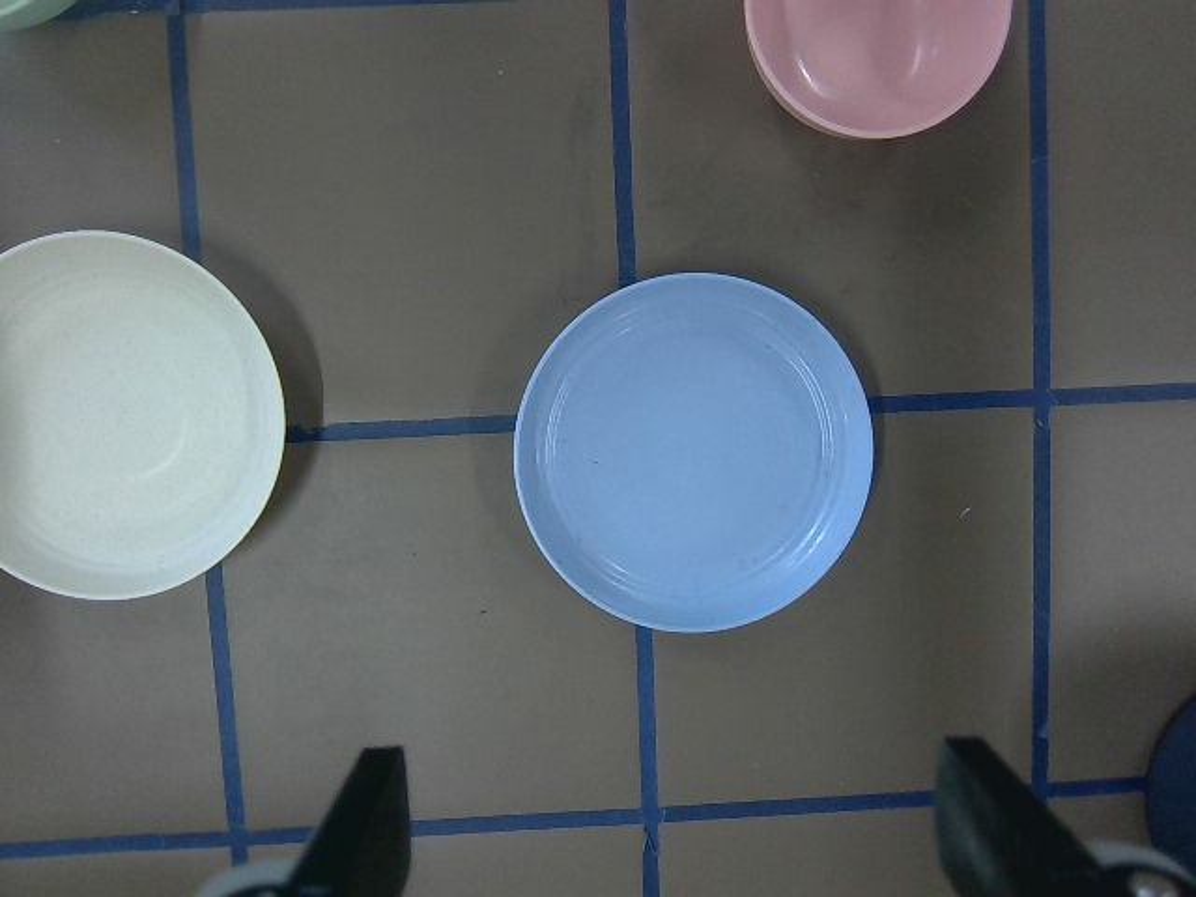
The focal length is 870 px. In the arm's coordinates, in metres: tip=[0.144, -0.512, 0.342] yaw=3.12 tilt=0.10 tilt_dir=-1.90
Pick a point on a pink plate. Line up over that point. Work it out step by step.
Pink plate: at (856, 66)
Spot straight below the gripper: (608, 537)
Gap right in the picture ≈ 0.143 m
Gap up in the picture ≈ 0.261 m
Picture right, in the arm's axes = (cos(yaw), sin(yaw)) = (cos(3.12), sin(3.12)) = (-1.000, 0.022)
Picture up, in the arm's axes = (-sin(yaw), cos(yaw)) = (-0.022, -1.000)
Move = gap right * picture right + gap up * picture up = 0.143 * (-1.000, 0.022) + 0.261 * (-0.022, -1.000) = (-0.149, -0.258) m
Goal = tip + move = (0.144, -0.512) + (-0.149, -0.258) = (-0.005, -0.770) m
Distance to move = sqrt((-0.149)^2 + (-0.258)^2) = 0.298 m
Lined up to begin with (within 0.02 m)? 0.298 >= 0.02, so no
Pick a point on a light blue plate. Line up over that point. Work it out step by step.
Light blue plate: at (696, 425)
Spot straight below the gripper: (608, 537)
Gap right in the picture ≈ 0.052 m
Gap up in the picture ≈ 0.064 m
Picture right, in the arm's axes = (cos(yaw), sin(yaw)) = (cos(3.12), sin(3.12)) = (-1.000, 0.022)
Picture up, in the arm's axes = (-sin(yaw), cos(yaw)) = (-0.022, -1.000)
Move = gap right * picture right + gap up * picture up = 0.052 * (-1.000, 0.022) + 0.064 * (-0.022, -1.000) = (-0.053, -0.063) m
Goal = tip + move = (0.144, -0.512) + (-0.053, -0.063) = (0.091, -0.575) m
Distance to move = sqrt((-0.053)^2 + (-0.063)^2) = 0.082 m
Lined up to begin with (within 0.02 m)? 0.082 >= 0.02, so no
